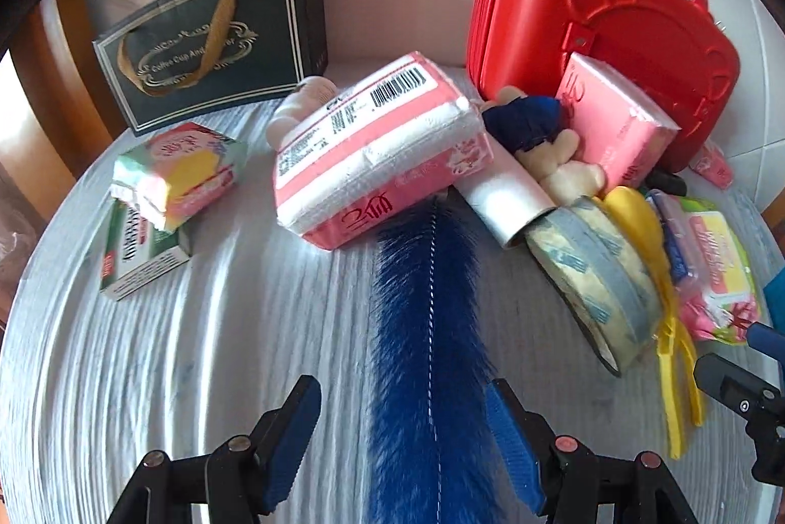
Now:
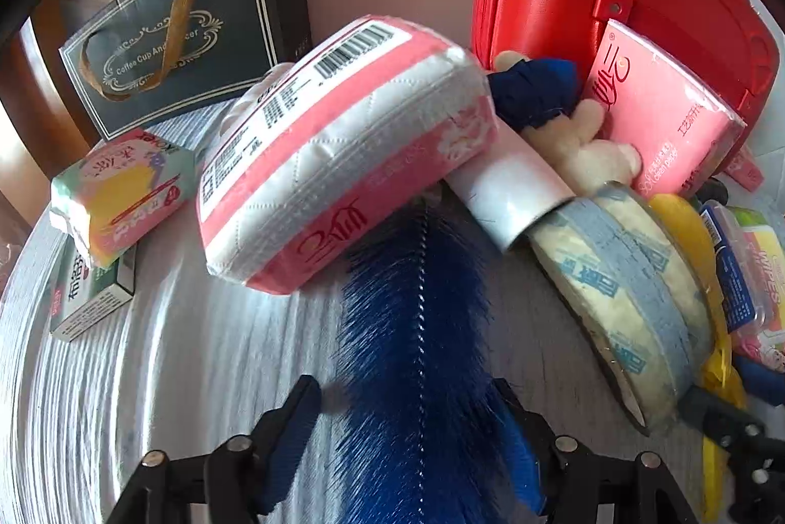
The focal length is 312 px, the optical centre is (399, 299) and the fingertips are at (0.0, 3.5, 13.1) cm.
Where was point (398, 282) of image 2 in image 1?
[413, 254]
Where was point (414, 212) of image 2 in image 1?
[427, 204]
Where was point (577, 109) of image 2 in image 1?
[558, 137]
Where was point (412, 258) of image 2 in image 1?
[425, 235]
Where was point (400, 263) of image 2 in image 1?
[416, 238]
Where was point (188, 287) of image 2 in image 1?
[247, 248]
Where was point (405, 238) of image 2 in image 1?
[420, 221]
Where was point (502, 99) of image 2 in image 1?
[502, 128]
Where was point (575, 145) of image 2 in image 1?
[554, 165]
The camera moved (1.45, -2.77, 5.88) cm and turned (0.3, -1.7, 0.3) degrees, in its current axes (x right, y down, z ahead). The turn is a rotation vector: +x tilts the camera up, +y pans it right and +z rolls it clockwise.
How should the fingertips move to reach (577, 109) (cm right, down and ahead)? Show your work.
In image 1: (558, 137)
Lens distortion: too large to triangulate
Estimated depth ≈ 13.7 cm
Right of the camera ≈ 10.6 cm
Down from the camera ≈ -11.3 cm
From the fingertips = (right, down, depth) − fingertips = (10.6, -11.3, 13.7) − (0.0, 3.5, 13.1) = (10.6, -14.8, 0.6) cm
Is that point where the fingertips would close? no
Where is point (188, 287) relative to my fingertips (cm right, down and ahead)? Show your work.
In image 1: (247, 248)
Lens distortion: too large to triangulate
Estimated depth ≈ 14.5 cm
Right of the camera ≈ -11.8 cm
Down from the camera ≈ -0.7 cm
From the fingertips = (right, down, depth) − fingertips = (-11.8, -0.7, 14.5) − (0.0, 3.5, 13.1) = (-11.8, -4.2, 1.4) cm
Is that point where the fingertips would close? no
